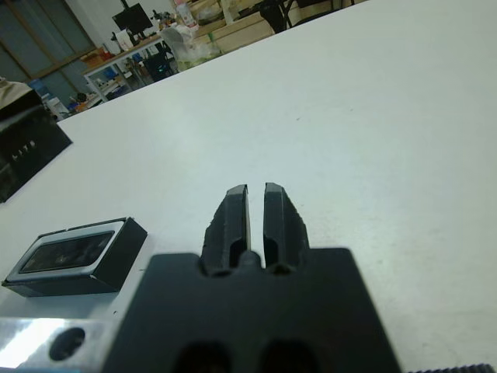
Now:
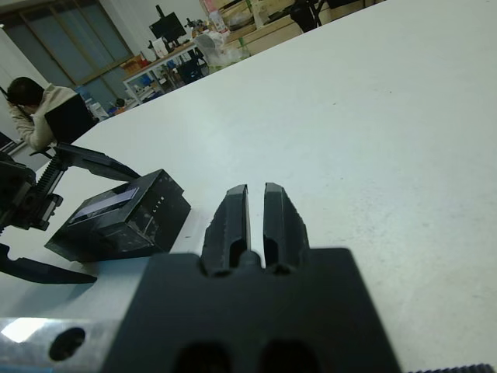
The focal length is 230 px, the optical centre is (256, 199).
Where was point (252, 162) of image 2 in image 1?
[215, 181]
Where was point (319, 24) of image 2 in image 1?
[289, 23]
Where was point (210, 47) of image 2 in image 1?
[178, 42]
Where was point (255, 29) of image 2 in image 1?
[224, 24]
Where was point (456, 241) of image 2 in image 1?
[412, 281]
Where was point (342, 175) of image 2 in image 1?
[304, 200]
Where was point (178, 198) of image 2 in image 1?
[134, 225]
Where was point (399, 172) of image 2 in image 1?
[359, 199]
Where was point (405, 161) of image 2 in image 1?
[365, 187]
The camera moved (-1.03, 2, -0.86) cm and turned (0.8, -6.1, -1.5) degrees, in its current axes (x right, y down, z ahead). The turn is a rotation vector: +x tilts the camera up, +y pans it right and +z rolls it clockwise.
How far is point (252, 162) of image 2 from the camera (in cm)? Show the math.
In image 1: (215, 181)
Lens distortion: small
With the camera's turn undone = (215, 181) rotated by (-0.8, 6.1, 1.5) degrees = (240, 184)
Parallax in y = 184 - 162 = 22 px
Pixels from centre = 184 - 199 = -15 px
Depth = (focal length · move down - pixels from centre · move ahead) / parallax = (230 · 2 - (-15) · (-0.86)) / 22 = (460 - 12.9) / 22 = 447.1 / 22 = 20.3 cm
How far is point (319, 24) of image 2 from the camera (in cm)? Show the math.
In image 1: (289, 23)
Lens distortion: small
With the camera's turn undone = (289, 23) rotated by (-0.8, 6.1, 1.5) degrees = (319, 25)
Parallax in y = 25 - 24 = 1 px, too small to triangulate
Estimated depth ≈ 198.2 cm
